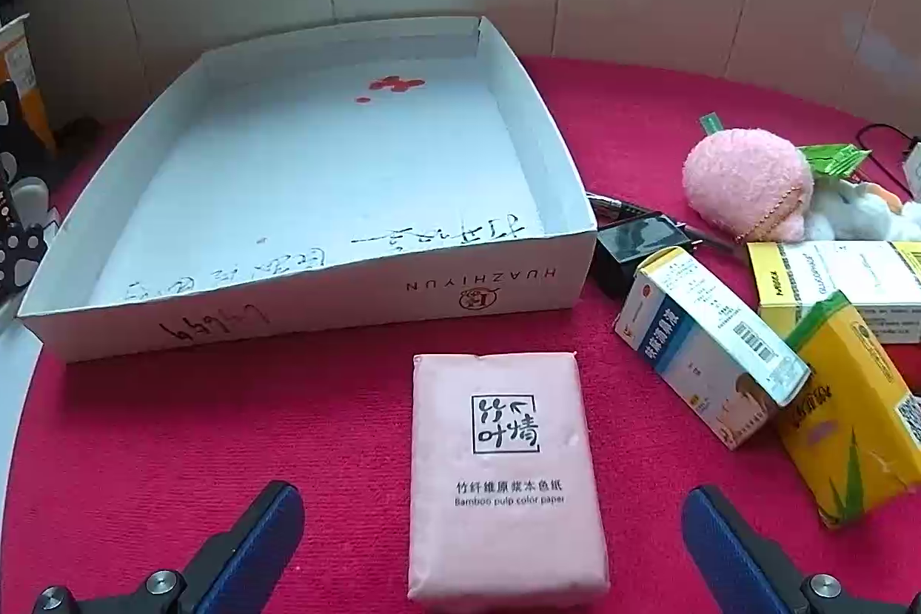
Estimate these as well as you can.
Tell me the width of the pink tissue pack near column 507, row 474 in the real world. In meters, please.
Close to 0.048 meters.
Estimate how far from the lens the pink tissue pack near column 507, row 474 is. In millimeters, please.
114 millimeters.
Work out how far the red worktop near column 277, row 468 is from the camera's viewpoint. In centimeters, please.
About 13.9 centimeters from the camera.
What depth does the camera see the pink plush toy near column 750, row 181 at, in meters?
About 0.182 meters from the camera.
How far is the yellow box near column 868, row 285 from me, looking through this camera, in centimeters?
Somewhere near 14.2 centimeters.
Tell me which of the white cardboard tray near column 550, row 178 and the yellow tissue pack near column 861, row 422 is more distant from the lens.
The white cardboard tray is further away.
